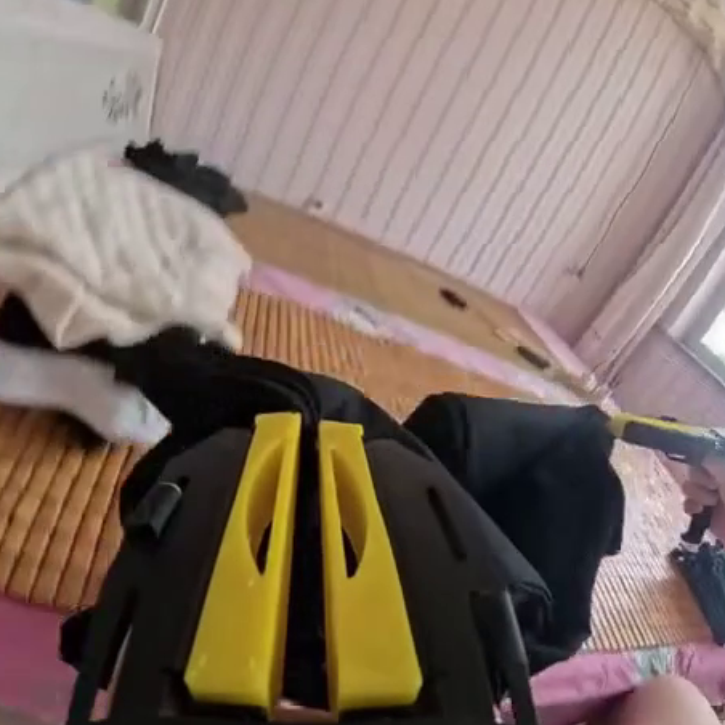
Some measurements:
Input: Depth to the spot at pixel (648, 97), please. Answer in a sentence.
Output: The spot at pixel (648, 97) appears at a camera distance of 196 cm.
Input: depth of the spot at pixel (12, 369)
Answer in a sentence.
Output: The camera depth at the spot at pixel (12, 369) is 39 cm.
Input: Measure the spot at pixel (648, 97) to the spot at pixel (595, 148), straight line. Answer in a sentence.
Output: The vector from the spot at pixel (648, 97) to the spot at pixel (595, 148) has a length of 46 cm.
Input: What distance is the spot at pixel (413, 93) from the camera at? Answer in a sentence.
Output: Measured from the camera, the spot at pixel (413, 93) is 187 cm away.
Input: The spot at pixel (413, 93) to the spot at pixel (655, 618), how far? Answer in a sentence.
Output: The distance separating the spot at pixel (413, 93) and the spot at pixel (655, 618) is roughly 210 cm.
